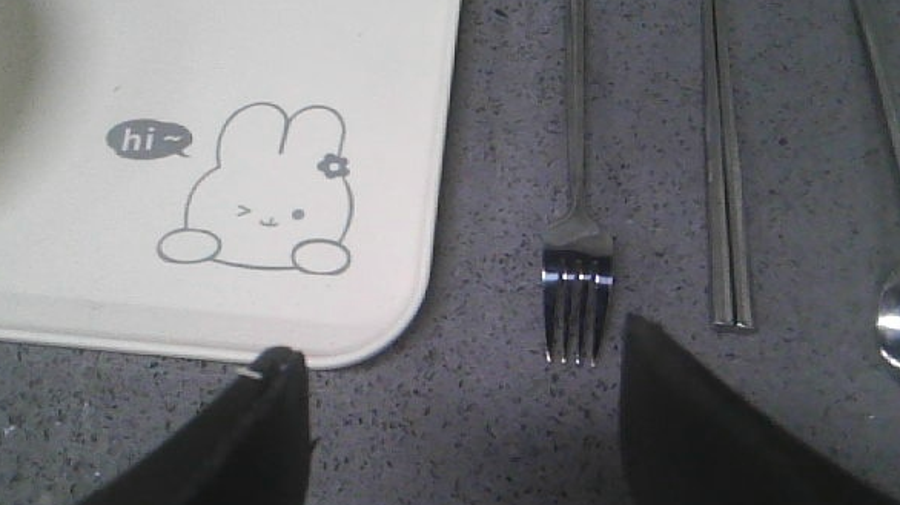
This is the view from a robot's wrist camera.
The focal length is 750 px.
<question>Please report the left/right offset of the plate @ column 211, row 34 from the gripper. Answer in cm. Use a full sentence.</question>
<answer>The TCP must translate sideways to align with the plate, by 10.6 centimeters left.</answer>
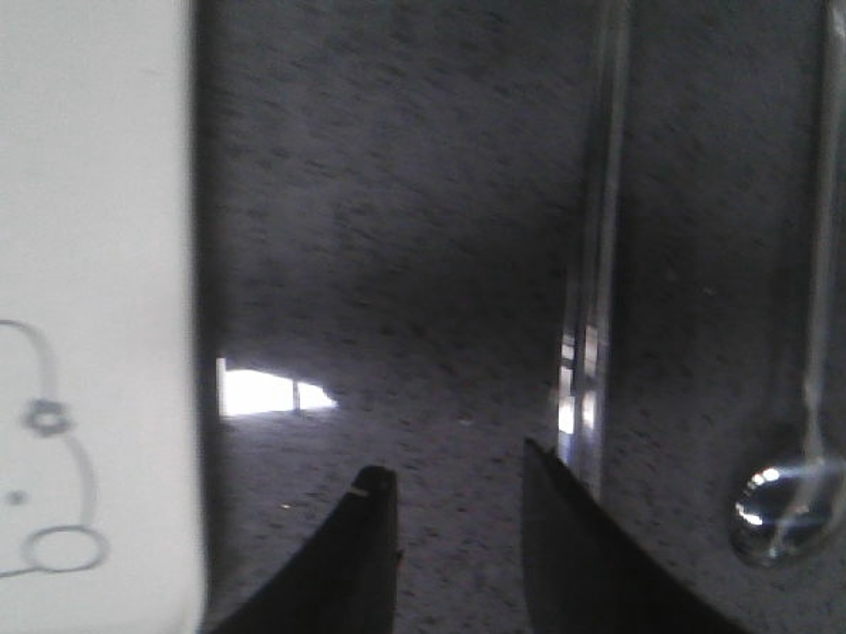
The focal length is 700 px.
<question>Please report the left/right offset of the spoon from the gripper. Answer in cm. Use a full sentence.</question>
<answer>The TCP must translate sideways to align with the spoon, by 10.1 centimeters right.</answer>
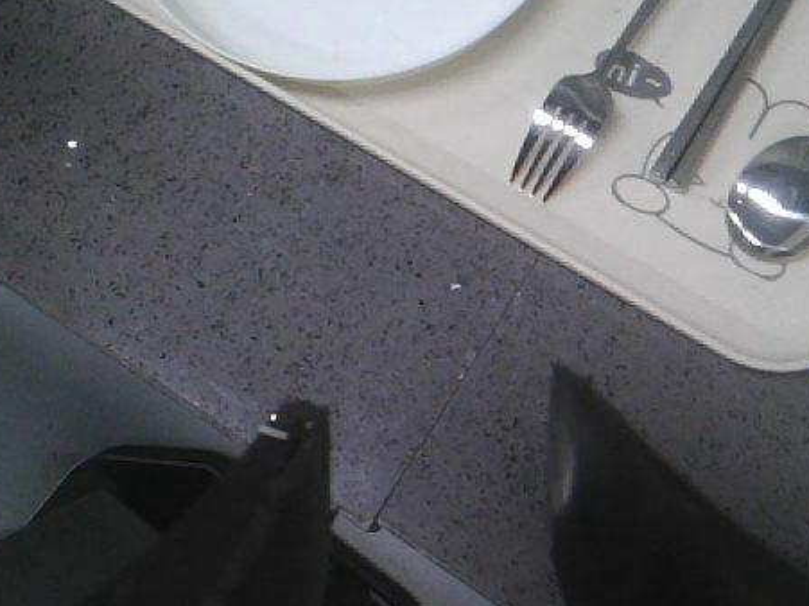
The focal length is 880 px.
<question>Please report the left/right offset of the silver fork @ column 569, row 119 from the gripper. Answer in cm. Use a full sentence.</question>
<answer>The TCP must translate sideways to align with the silver fork, by 4.9 centimeters right.</answer>
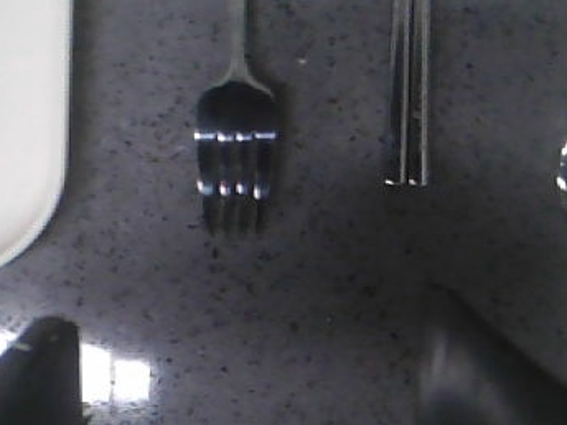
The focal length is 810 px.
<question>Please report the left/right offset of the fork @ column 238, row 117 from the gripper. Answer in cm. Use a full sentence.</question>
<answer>The TCP must translate sideways to align with the fork @ column 238, row 117, by 0.4 centimeters left.</answer>
